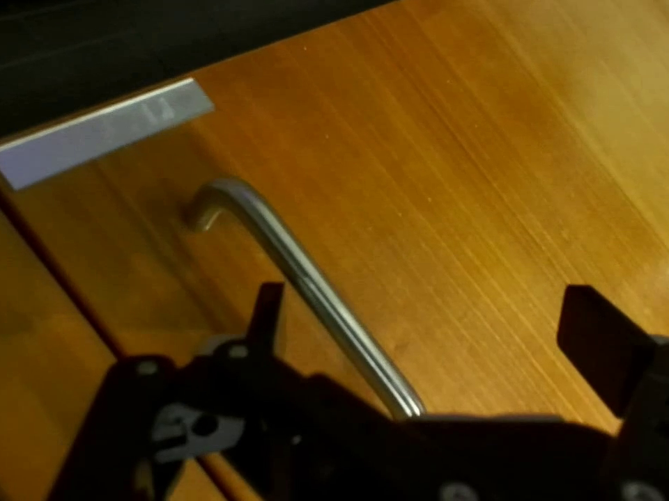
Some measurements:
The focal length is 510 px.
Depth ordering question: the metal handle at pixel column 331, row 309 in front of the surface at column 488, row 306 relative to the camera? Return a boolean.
true
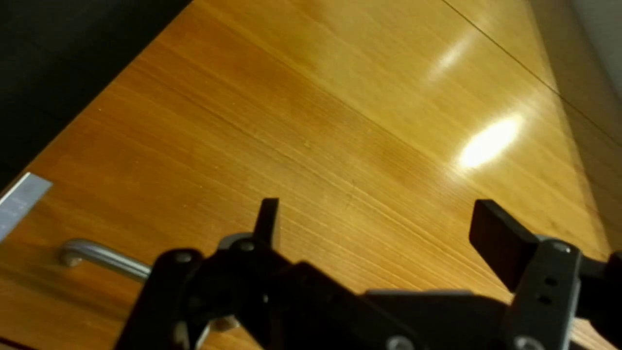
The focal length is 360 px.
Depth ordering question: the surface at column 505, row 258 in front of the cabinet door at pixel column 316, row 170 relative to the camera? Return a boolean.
true
